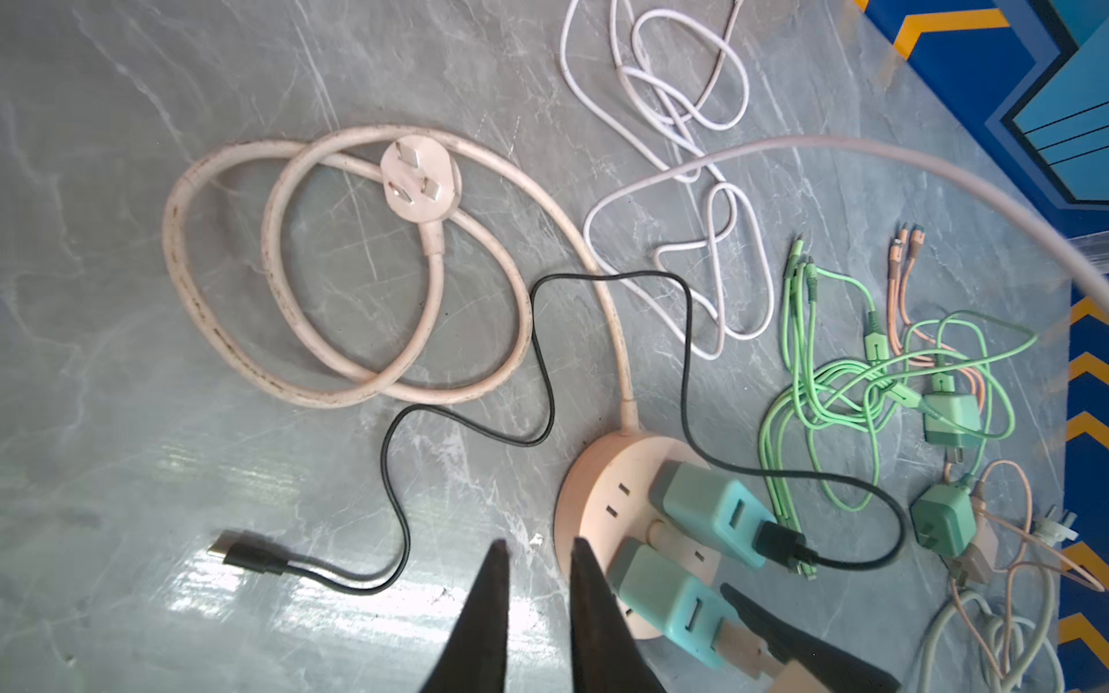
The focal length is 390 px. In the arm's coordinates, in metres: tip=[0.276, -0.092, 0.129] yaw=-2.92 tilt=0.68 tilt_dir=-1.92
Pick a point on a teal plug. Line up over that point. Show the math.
Teal plug: at (718, 513)
Spot straight below the gripper: (446, 465)
Offset right in the image ≈ 0.107 m
Offset up in the image ≈ -0.016 m
Image right, in the arm's axes = (cos(yaw), sin(yaw)) = (cos(-2.92), sin(-2.92)) = (-0.976, -0.220)
Image up, in the arm's axes = (-sin(yaw), cos(yaw)) = (0.220, -0.976)
Move = offset right × image right + offset up × image up = 0.107 × (-0.976, -0.220) + (-0.016) × (0.220, -0.976) = (-0.108, -0.008) m
New position = tip + move = (0.276, -0.092) + (-0.108, -0.008) = (0.168, -0.100) m
Length of the move = √((-0.108)² + (-0.008)²) = 0.108 m
Lined up before moving (within 0.02 m)? 0.108 ≥ 0.02, so no
